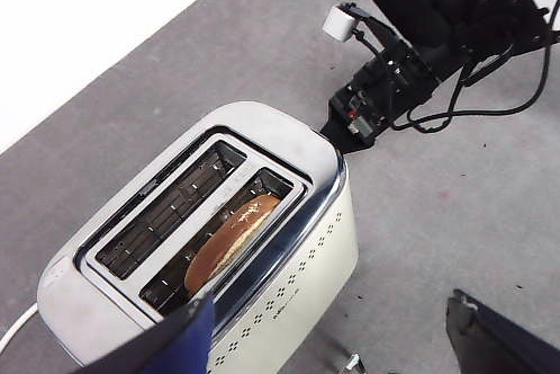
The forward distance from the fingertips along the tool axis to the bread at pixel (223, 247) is 9.4 in.
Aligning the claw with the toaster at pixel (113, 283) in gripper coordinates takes 6.4 in to the left and 4.6 in down.
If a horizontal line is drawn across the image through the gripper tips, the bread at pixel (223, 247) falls above it.
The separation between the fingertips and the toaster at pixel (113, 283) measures 11.7 in.
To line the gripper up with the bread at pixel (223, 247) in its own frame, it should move 3.3 in to the left and 3.7 in down.
